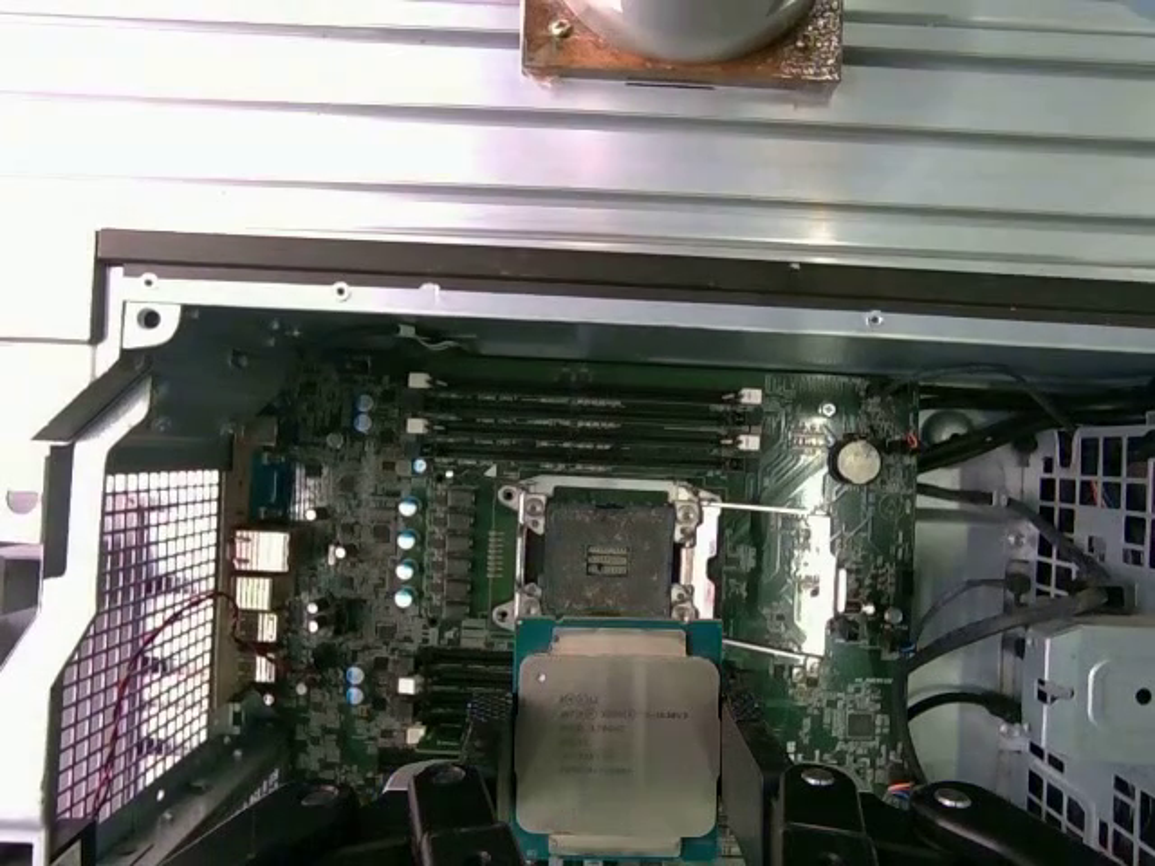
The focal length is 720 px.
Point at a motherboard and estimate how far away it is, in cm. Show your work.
Pixel: (452, 482)
Opposite edges: (292, 575), (911, 566)
Apparent size = √((911 − 292)² + (575 − 566)²) = 619 px
Physical size ≈ 28.9 cm
Distance from the camera = focal length × physical size ÷ apparent size = 720 × 28.9 ÷ 619 = 33.6 cm
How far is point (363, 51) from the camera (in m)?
0.357
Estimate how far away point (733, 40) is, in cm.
33.8
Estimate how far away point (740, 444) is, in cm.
31.8
